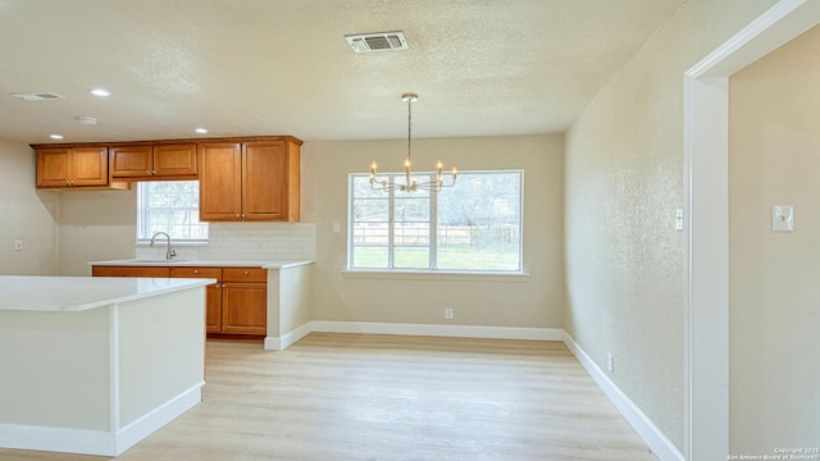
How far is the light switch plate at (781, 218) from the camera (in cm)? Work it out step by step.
Edges: (782, 205), (782, 231)
True size ≈ 12.1 cm
Size in the image = 231 − 205 = 26 px
Focal length ≈ 430 px
Depth = focal length × true size / size in the image = 430 × 12.1 / 26 = 200.1 cm
